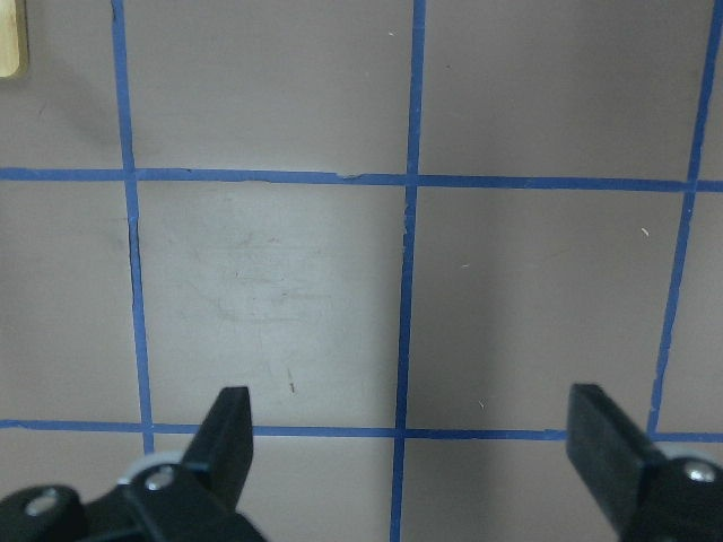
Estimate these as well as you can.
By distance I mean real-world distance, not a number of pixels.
Next, the distance between point x=388, y=81 and point x=551, y=92. 135 millimeters
Please give distance of point x=77, y=323 from point x=160, y=108. 208 millimeters
How far back from the lens is point x=160, y=108? 437 millimeters
In this image, is point x=551, y=92 over 300 millimeters away from the camera? Return a boolean. True
From where this photo was taken, how far away is point x=537, y=68? 430 millimeters
Depth of point x=206, y=34 from the viewer? 424 millimeters
Camera distance of point x=388, y=81? 432 millimeters
Can you tell how far point x=77, y=323 is from the camera? 478 millimeters
